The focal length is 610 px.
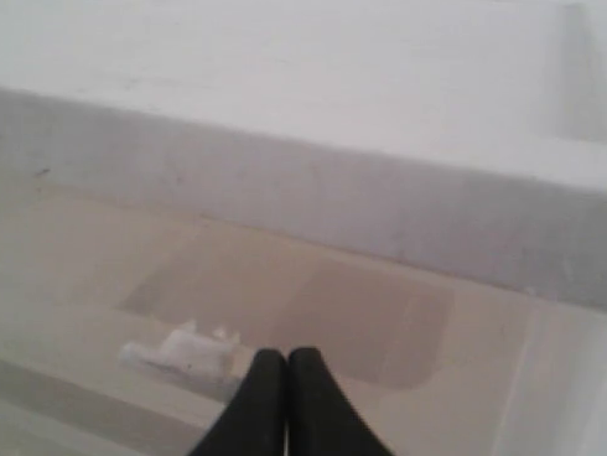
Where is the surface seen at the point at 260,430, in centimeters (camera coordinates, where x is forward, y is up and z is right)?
(8.5, -2.8, -0.6)

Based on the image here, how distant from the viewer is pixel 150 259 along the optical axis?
134 millimetres

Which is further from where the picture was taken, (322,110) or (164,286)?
(164,286)

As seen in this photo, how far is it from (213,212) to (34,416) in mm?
98

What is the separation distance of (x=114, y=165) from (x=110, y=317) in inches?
2.14

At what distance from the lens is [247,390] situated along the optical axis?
0.097 meters

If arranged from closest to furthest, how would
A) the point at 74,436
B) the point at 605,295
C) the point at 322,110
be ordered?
the point at 605,295, the point at 322,110, the point at 74,436

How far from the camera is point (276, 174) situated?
95 mm

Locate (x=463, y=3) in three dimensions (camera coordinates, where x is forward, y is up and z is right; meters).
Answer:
(0.256, 0.093, 0.067)

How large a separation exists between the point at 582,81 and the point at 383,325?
0.071 meters

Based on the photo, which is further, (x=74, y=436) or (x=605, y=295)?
(x=74, y=436)

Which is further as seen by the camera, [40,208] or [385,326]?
[40,208]

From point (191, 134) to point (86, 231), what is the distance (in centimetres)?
5.2

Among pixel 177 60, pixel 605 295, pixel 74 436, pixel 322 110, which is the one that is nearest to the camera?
pixel 605 295

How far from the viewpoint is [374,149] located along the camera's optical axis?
0.090 meters

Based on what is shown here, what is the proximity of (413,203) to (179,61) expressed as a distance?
7.2 cm

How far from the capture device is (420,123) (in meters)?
0.100

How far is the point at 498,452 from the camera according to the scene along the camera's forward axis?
0.391 feet

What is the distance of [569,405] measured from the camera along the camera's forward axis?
11.0 cm

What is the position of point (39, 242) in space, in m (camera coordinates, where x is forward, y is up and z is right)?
(0.146, -0.003, -0.063)

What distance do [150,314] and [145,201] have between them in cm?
4.3

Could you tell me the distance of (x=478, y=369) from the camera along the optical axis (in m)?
0.113

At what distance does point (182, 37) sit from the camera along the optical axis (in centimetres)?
16.0
